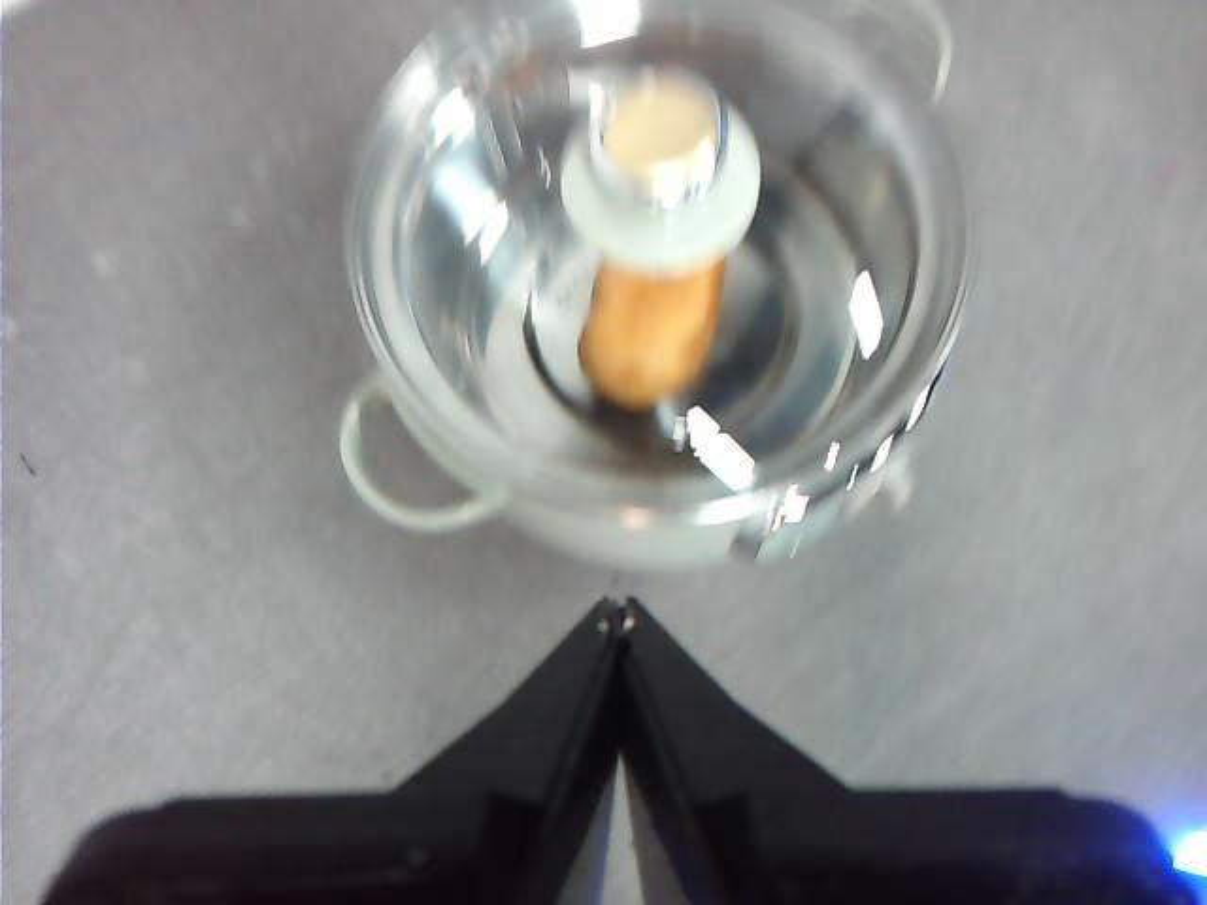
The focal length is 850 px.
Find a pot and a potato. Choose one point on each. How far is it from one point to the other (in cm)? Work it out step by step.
Pot: at (447, 283), depth ≈ 37.5 cm
Potato: at (651, 330), depth ≈ 32.9 cm
Offset across the image ≈ 9.2 cm
Depth offset = 37.5 − 32.9 = 4.6 cm
Total distance = √(offset across the image² + depth offset²) = √(9.2² + 4.6²) = 10.3 cm
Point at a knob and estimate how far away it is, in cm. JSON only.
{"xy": [662, 170], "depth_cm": 27.8}
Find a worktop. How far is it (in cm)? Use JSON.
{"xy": [170, 378], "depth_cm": 48.5}
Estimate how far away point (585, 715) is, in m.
0.09
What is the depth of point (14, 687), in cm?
44.9
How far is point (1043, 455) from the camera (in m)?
0.44
